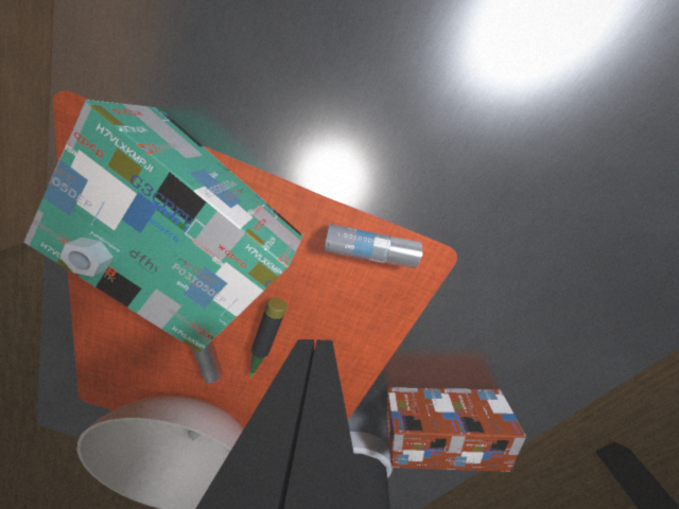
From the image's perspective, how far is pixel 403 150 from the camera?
6.90 inches

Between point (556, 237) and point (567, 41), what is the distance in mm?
123

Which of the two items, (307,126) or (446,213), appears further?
(446,213)

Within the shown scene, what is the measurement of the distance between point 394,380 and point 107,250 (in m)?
0.266

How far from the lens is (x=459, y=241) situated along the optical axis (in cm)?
20.2

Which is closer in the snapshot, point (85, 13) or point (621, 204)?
point (85, 13)

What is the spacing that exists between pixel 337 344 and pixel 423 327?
0.274 ft

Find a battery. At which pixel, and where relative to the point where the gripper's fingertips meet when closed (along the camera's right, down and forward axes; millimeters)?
(372, 246), offset (31, -36, 101)

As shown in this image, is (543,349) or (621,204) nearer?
(621,204)

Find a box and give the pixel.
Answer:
[161, 222]

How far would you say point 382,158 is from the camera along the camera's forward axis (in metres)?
0.178

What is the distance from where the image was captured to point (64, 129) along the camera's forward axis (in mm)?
180

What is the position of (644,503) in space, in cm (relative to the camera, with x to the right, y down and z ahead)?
(143.9, 117.4, 122.1)

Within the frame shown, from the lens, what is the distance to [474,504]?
1773mm

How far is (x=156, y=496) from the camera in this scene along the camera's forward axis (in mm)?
314

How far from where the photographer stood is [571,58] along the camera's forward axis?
150 millimetres

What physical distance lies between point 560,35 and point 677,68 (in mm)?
72

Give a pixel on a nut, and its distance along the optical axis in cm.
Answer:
(91, 250), 14.9 cm

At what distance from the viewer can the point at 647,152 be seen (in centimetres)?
16.9

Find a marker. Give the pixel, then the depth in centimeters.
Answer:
(266,332), 22.8 centimeters

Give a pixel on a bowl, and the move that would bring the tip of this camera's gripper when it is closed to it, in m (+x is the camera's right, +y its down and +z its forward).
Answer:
[159,450], offset (-0.220, 0.218, 0.244)

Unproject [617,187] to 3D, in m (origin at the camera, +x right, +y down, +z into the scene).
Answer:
(0.192, -0.047, 0.179)
